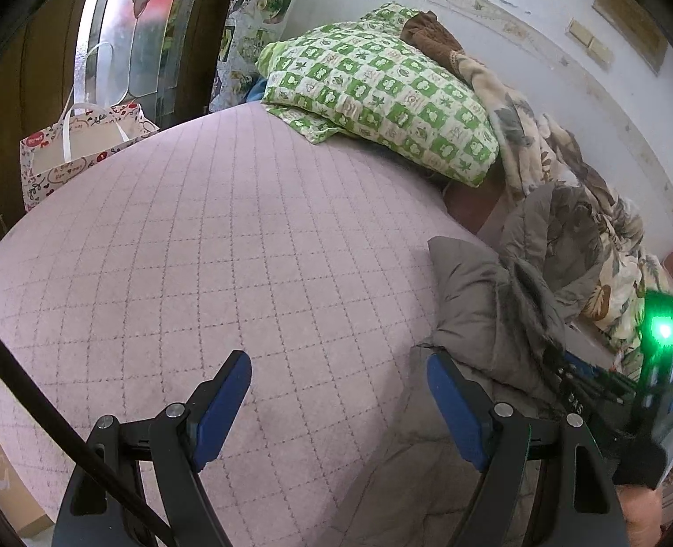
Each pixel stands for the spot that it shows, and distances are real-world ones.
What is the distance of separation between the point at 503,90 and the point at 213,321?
61.8cm

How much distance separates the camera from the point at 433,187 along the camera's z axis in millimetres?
566

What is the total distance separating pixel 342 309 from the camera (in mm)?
267

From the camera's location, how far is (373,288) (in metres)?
0.302

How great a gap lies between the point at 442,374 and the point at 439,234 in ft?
1.315

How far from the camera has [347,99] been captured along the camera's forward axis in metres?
0.432

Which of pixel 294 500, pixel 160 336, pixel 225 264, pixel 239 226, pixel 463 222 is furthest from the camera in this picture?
pixel 463 222

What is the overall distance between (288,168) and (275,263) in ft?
0.664

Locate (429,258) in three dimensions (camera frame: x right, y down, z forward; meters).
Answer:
(0.137, -0.023, 0.386)

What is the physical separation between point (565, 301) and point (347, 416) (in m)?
0.468

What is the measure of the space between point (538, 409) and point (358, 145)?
56.1cm

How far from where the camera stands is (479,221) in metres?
0.536

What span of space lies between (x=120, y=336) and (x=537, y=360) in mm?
392

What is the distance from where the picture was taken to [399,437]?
170 mm

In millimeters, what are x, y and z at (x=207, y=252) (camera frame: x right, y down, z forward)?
(-131, -22, 252)

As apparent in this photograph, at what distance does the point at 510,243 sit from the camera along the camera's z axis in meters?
0.390

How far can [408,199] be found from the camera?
0.470 m

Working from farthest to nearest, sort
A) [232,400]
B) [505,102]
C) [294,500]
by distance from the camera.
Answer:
1. [505,102]
2. [294,500]
3. [232,400]

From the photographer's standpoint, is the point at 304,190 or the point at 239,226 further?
the point at 304,190

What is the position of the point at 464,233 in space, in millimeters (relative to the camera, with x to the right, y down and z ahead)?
(265, -85, 514)

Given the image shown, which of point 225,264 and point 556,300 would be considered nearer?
point 225,264

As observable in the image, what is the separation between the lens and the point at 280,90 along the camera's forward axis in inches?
18.33

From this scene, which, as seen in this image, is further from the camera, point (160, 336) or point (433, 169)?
point (433, 169)
